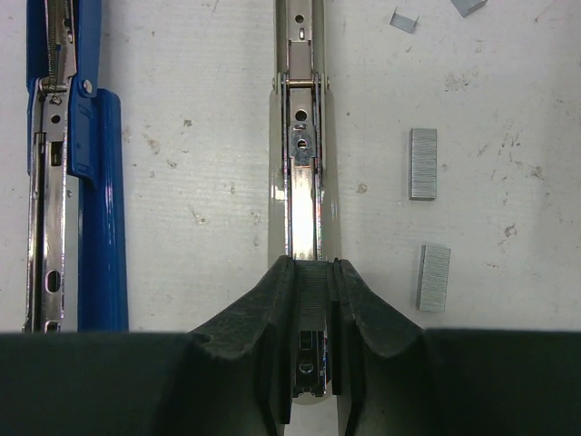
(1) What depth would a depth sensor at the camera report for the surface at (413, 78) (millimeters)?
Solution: 200
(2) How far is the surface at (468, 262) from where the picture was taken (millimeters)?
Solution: 191
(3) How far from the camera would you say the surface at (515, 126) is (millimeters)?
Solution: 195
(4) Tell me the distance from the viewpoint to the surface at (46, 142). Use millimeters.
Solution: 180
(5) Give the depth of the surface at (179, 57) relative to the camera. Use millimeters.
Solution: 208
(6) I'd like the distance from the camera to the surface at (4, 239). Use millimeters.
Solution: 205
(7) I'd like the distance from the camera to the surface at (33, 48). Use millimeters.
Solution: 184
